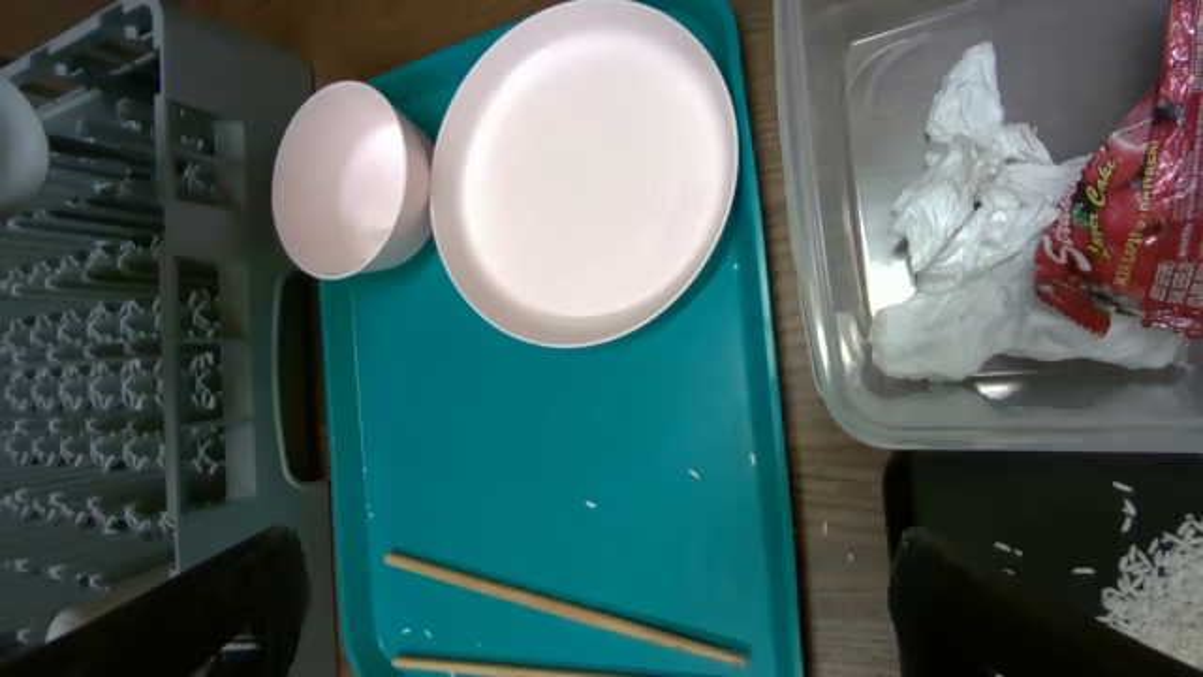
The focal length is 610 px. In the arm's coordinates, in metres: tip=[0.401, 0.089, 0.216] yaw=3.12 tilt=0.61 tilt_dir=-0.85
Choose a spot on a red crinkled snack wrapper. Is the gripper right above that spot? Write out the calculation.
Red crinkled snack wrapper: at (1121, 243)
Spot straight below the gripper: (795, 411)
Gap right in the picture ≈ 0.112 m
Gap up in the picture ≈ 0.067 m
Picture right, in the arm's axes = (cos(yaw), sin(yaw)) = (cos(3.12), sin(3.12)) = (-1.000, 0.022)
Picture up, in the arm's axes = (-sin(yaw), cos(yaw)) = (-0.022, -1.000)
Move = gap right · picture right + gap up · picture up = 0.112 · (-1.000, 0.022) + 0.067 · (-0.022, -1.000) = (-0.113, -0.065) m
Target = tip + move = (0.401, 0.089) + (-0.113, -0.065) = (0.288, 0.024) m
Distance to move = √((-0.113)² + (-0.065)²) = 0.130 m
Lined up (within 0.02 m)? 0.130 ≥ 0.02, so no
